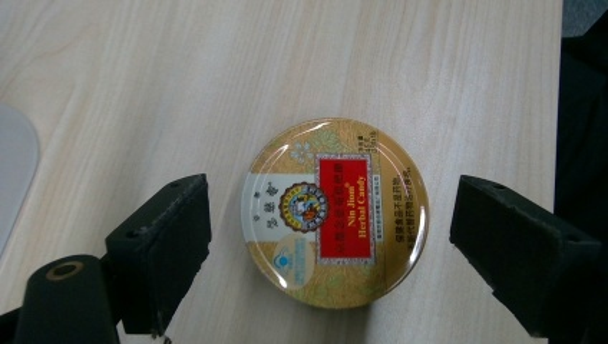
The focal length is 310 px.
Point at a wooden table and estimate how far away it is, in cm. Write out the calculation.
Pixel: (214, 72)
Opposite edges: (38, 171), (554, 171)
Apparent size = 554 - 38 = 516 px
True size: about 23.7 cm
Depth = focal length * true size / apparent size = 310 * 23.7 / 516 = 14.2 cm
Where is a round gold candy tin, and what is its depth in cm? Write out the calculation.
Pixel: (336, 212)
Opposite edges: (334, 119), (334, 307)
Apparent size = 307 - 119 = 188 px
True size: about 6.9 cm
Depth = focal length * true size / apparent size = 310 * 6.9 / 188 = 11.4 cm
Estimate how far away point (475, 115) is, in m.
0.151
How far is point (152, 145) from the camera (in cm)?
14.2
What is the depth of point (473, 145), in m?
0.148
